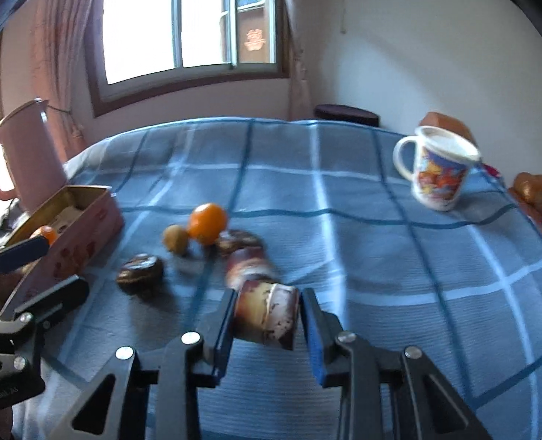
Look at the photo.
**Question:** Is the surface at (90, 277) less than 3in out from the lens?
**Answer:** No

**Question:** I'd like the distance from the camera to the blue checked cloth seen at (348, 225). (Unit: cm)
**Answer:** 22.1cm

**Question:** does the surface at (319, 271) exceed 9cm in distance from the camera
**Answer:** Yes

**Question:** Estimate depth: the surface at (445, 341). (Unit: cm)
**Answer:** 11.6cm

